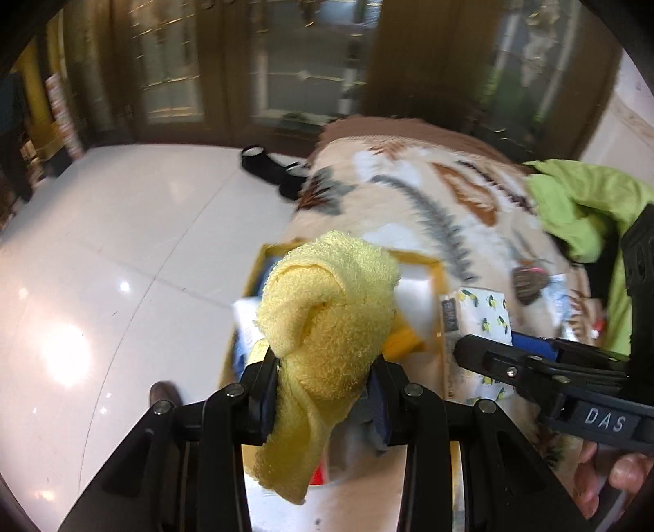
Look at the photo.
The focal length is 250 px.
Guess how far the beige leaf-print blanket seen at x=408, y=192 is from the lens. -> 0.351 metres.
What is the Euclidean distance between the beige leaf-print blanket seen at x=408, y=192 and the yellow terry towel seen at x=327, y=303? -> 0.322 metres.
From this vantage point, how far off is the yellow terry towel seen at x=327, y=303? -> 0.088 metres.
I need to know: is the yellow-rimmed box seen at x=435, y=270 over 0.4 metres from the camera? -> No.
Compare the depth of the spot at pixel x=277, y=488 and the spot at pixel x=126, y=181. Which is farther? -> The spot at pixel x=126, y=181.
